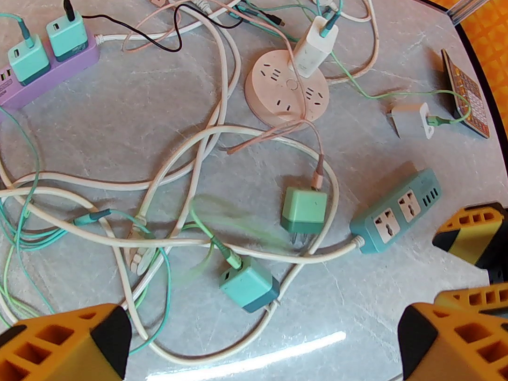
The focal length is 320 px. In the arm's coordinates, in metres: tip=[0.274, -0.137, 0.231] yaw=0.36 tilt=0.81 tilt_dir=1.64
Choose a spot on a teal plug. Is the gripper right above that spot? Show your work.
Teal plug: at (249, 285)
Where the gripper would land: (175, 274)
Gap right in the image ≈ 0.065 m
Gap up in the image ≈ -0.009 m
Image right, in the arm's axes = (cos(yaw), sin(yaw)) = (cos(0.36), sin(0.36)) = (0.936, 0.352)
Image up, in the arm's axes = (-sin(yaw), cos(yaw)) = (-0.352, 0.936)
Move = gap right * image right + gap up * image up = 0.065 * (0.936, 0.352) + (-0.009) * (-0.352, 0.936) = (0.064, 0.014) m
Target = tip + move = (0.274, -0.137) + (0.064, 0.014) = (0.338, -0.123) m
Length of the move = sqrt(0.064^2 + 0.014^2) = 0.066 m
Lined up (within 0.02 m)? 0.066 >= 0.02, so no
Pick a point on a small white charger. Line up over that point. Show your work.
Small white charger: at (411, 120)
Where the gripper would land: (175, 274)
Gap right in the image ≈ 0.298 m
Gap up in the image ≈ 0.192 m
Image right, in the arm's axes = (cos(yaw), sin(yaw)) = (cos(0.36), sin(0.36)) = (0.936, 0.352)
Image up, in the arm's axes = (-sin(yaw), cos(yaw)) = (-0.352, 0.936)
Move = gap right * image right + gap up * image up = 0.298 * (0.936, 0.352) + 0.192 * (-0.352, 0.936) = (0.211, 0.285) m
Target = tip + move = (0.274, -0.137) + (0.211, 0.285) = (0.485, 0.148) m
Length of the move = sqrt(0.211^2 + 0.285^2) = 0.355 m
Lined up to begin with (within 0.02 m)? 0.355 >= 0.02, so no
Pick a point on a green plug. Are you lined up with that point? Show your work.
Green plug: at (304, 209)
Where the gripper would land: (175, 274)
Gap right in the image ≈ 0.122 m
Gap up in the image ≈ 0.066 m
Image right, in the arm's axes = (cos(yaw), sin(yaw)) = (cos(0.36), sin(0.36)) = (0.936, 0.352)
Image up, in the arm's axes = (-sin(yaw), cos(yaw)) = (-0.352, 0.936)
Move = gap right * image right + gap up * image up = 0.122 * (0.936, 0.352) + 0.066 * (-0.352, 0.936) = (0.091, 0.105) m
Target = tip + move = (0.274, -0.137) + (0.091, 0.105) = (0.365, -0.032) m
Length of the move = sqrt(0.091^2 + 0.105^2) = 0.139 m
Lined up (within 0.02 m)? 0.139 >= 0.02, so no
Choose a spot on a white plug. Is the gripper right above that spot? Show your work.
White plug: at (316, 46)
Where the gripper would land: (175, 274)
Gap right in the image ≈ 0.122 m
Gap up in the image ≈ 0.232 m
Image right, in the arm's axes = (cos(yaw), sin(yaw)) = (cos(0.36), sin(0.36)) = (0.936, 0.352)
Image up, in the arm's axes = (-sin(yaw), cos(yaw)) = (-0.352, 0.936)
Move = gap right * image right + gap up * image up = 0.122 * (0.936, 0.352) + 0.232 * (-0.352, 0.936) = (0.033, 0.260) m
Target = tip + move = (0.274, -0.137) + (0.033, 0.260) = (0.307, 0.123) m
Length of the move = sqrt(0.033^2 + 0.260^2) = 0.262 m
Lined up (within 0.02 m)? 0.262 >= 0.02, so no
